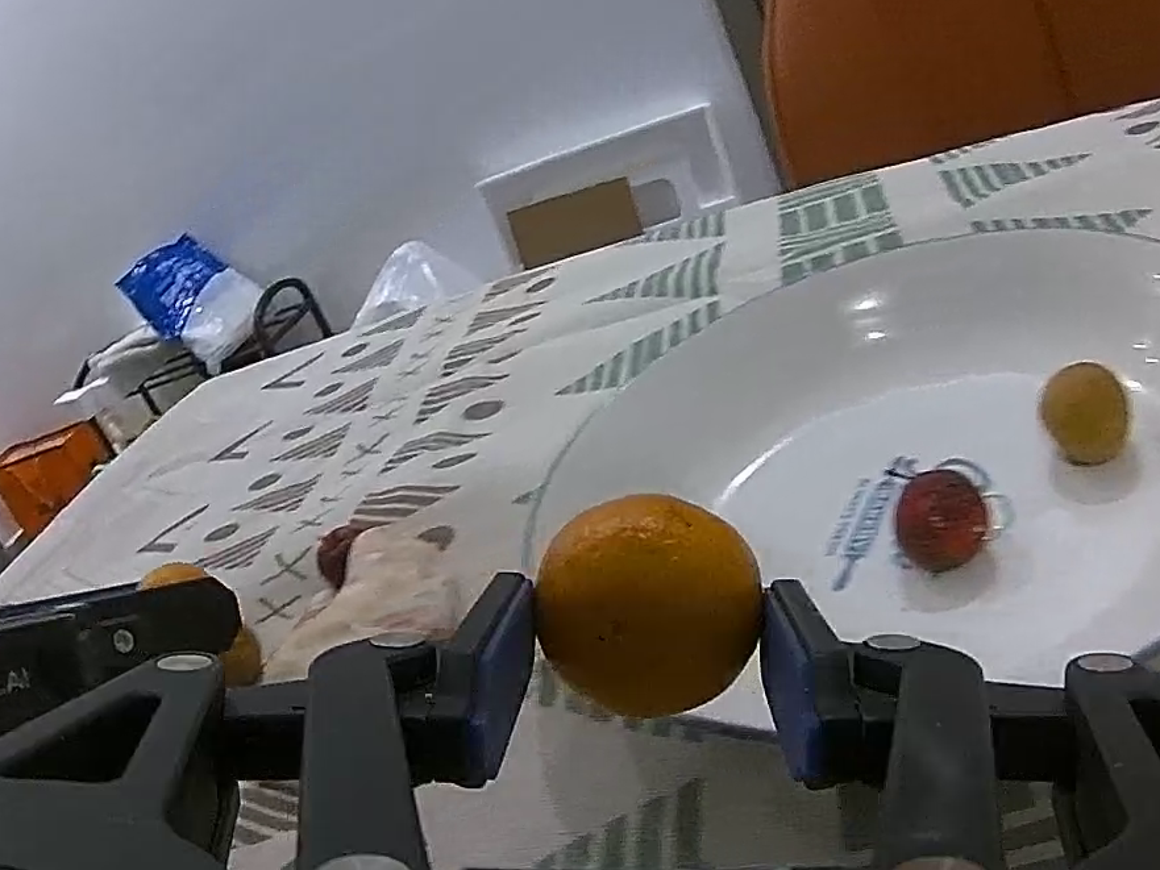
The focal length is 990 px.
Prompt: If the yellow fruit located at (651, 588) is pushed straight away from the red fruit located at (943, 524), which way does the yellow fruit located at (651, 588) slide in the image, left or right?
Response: left

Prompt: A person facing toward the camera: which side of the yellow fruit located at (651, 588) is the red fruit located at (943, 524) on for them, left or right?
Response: left

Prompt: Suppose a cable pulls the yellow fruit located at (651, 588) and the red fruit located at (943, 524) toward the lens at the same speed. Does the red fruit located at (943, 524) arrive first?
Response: no

